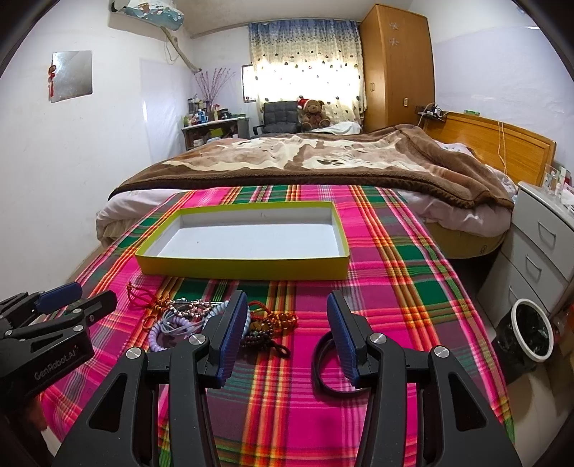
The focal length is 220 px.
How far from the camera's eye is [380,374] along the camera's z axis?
5.7 cm

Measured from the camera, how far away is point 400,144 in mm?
1335

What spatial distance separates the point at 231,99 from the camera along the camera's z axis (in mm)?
2338

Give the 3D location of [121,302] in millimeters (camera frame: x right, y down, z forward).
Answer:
(-211, 79, 219)

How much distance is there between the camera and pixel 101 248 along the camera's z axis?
3.824 ft

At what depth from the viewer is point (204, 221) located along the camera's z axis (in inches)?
14.75

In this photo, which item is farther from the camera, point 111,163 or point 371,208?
point 111,163

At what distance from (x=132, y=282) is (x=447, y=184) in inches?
33.86

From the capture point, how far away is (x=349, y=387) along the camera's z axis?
0.140 meters

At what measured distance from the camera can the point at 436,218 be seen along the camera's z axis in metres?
0.589

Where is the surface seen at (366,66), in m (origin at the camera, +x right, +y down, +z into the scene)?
(0.929, -2.007, 1.817)

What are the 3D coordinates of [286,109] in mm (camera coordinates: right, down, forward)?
(6, -1546, 2268)

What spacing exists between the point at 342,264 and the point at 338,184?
0.437 metres

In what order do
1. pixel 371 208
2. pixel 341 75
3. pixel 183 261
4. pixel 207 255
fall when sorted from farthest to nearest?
1. pixel 341 75
2. pixel 371 208
3. pixel 207 255
4. pixel 183 261

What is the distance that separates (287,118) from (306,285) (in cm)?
253.0

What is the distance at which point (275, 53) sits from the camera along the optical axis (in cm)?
197.3

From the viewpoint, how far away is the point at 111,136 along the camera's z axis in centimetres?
115.6

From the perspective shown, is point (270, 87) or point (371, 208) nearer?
point (371, 208)

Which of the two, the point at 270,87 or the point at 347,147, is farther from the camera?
the point at 270,87

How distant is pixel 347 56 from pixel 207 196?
2677mm

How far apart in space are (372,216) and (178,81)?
2751 mm

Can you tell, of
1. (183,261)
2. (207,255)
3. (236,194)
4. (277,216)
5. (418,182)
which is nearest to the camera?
(183,261)

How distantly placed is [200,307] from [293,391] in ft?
0.422
